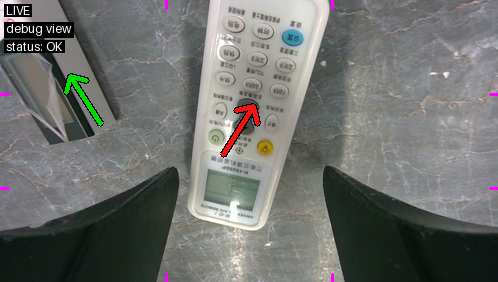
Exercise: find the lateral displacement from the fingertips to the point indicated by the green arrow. Left by 3.5 inches
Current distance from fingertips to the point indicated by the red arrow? 1.9 inches
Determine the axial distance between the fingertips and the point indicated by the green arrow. 1.0 inches
